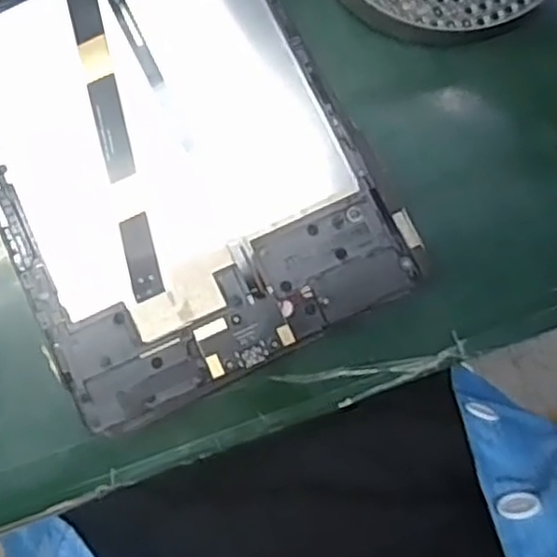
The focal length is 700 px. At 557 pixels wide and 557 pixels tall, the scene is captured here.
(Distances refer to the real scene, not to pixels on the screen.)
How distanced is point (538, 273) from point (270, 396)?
0.130 meters

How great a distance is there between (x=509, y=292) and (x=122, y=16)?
20.7 cm

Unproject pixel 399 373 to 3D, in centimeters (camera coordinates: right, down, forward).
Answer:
(4.9, 3.8, 32.8)

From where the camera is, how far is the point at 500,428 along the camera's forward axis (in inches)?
19.03

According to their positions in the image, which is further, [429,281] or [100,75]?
[429,281]

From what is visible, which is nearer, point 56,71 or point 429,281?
point 56,71

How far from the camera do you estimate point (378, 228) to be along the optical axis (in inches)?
11.65

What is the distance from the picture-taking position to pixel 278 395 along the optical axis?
322 mm

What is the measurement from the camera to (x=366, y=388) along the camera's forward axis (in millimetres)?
325

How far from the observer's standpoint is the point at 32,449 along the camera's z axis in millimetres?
310

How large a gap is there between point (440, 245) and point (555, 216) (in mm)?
50

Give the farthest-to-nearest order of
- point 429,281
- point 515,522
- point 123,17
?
point 515,522 > point 429,281 > point 123,17

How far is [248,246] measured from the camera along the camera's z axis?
0.950ft

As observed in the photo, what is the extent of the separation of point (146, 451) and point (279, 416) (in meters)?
0.060

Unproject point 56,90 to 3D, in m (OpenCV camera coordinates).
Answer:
(-0.095, -0.080, 0.280)

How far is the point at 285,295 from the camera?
292 mm

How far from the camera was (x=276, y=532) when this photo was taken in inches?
17.40

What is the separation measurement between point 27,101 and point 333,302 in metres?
0.153

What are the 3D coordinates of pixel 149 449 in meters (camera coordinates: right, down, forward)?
(-0.058, 0.073, 0.317)

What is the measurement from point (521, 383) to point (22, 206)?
980 millimetres

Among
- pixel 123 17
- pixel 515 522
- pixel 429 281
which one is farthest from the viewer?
pixel 515 522

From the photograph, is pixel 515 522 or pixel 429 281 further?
pixel 515 522

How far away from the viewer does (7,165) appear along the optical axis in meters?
0.281
